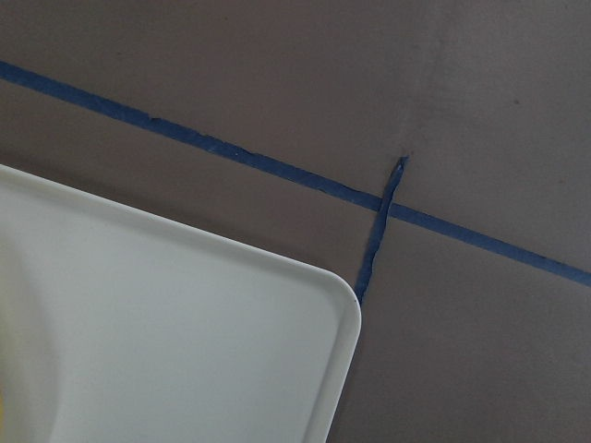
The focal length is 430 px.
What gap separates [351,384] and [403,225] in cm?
11.6

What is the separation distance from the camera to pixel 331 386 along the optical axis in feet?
0.936

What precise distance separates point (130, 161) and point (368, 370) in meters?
0.210

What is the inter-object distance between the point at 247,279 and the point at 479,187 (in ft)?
0.603

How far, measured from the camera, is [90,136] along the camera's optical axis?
260 millimetres

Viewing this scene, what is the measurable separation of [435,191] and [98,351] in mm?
247

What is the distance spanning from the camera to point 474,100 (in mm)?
319

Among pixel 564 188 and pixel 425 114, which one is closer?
pixel 425 114

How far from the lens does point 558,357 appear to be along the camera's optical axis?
1.091 feet

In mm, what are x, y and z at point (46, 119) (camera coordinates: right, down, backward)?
(-148, -62, -254)

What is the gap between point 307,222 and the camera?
11.38 inches

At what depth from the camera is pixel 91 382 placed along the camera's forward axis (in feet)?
0.839

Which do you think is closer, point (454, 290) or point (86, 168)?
point (86, 168)

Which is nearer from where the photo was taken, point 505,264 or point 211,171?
point 211,171

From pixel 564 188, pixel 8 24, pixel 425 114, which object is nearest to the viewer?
pixel 8 24

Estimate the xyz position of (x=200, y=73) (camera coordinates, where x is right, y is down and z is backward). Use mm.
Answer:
(-61, -96, -275)

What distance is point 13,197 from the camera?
0.248 metres

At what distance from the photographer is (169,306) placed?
267 mm

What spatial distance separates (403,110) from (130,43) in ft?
0.609

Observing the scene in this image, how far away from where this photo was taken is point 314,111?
0.291m

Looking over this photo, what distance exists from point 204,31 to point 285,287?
173 mm

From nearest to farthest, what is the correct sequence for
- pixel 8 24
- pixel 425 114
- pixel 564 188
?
pixel 8 24 < pixel 425 114 < pixel 564 188

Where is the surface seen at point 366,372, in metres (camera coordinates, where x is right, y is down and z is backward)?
(0.048, 0.103, -0.297)
